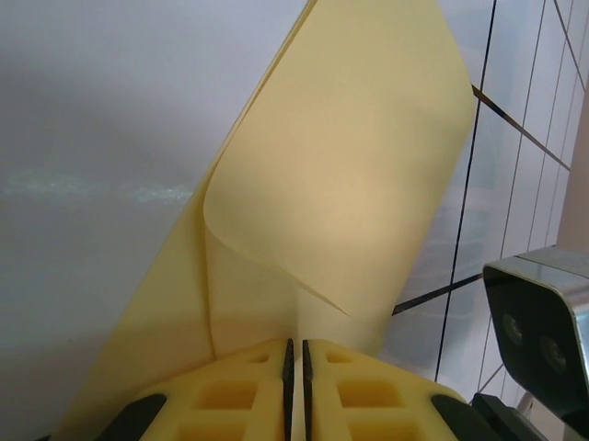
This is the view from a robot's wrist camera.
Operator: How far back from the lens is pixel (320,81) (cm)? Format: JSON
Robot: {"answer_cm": 9.4}
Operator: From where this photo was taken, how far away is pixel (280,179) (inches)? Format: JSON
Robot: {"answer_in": 3.5}
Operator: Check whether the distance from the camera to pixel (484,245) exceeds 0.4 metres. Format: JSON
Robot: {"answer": false}
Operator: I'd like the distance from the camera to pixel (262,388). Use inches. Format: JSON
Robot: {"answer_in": 2.6}
